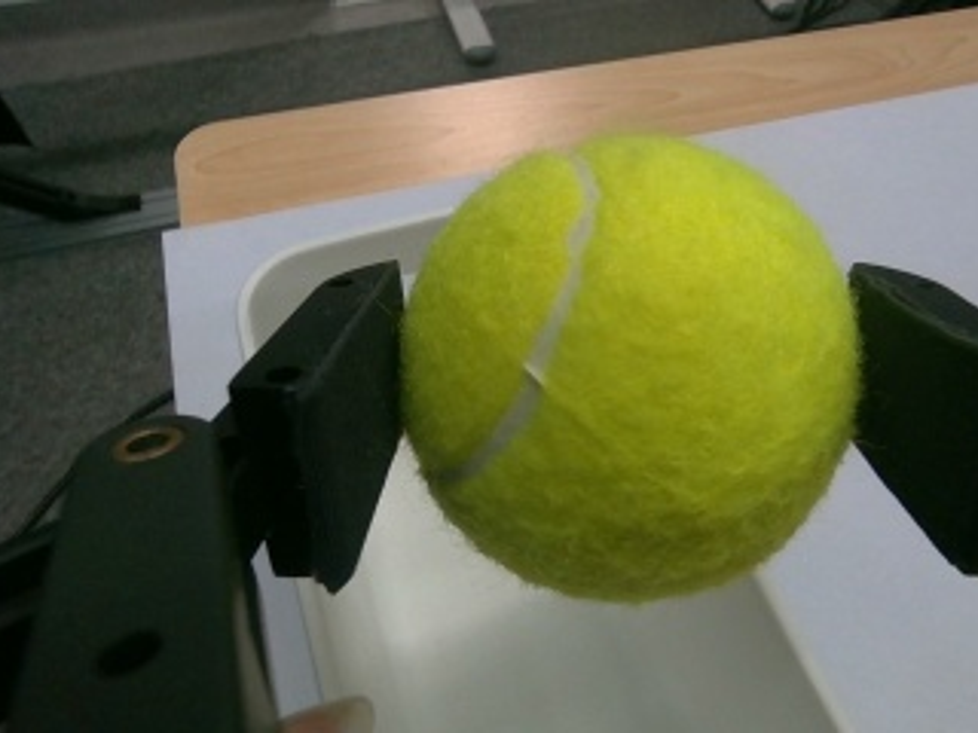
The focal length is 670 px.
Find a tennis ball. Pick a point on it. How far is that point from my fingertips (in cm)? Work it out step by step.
Where the fingertips would meet: pixel (609, 338), depth ≈ 10.8 cm
Tennis ball: pixel (631, 343), depth ≈ 7.9 cm
Forward = object depth − fingertip depth = 7.9 − 10.8 = -2.9 cm
Right of the fingertips ≈ 0.1 cm
Down from the fingertips ≈ 0.2 cm
Straight-line distance = √(forward² + right² + down²) = √((-2.9)² + 0.1² + 0.2²) = 2.9 cm
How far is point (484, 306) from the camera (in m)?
0.087
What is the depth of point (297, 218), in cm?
32.0
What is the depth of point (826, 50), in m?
0.469
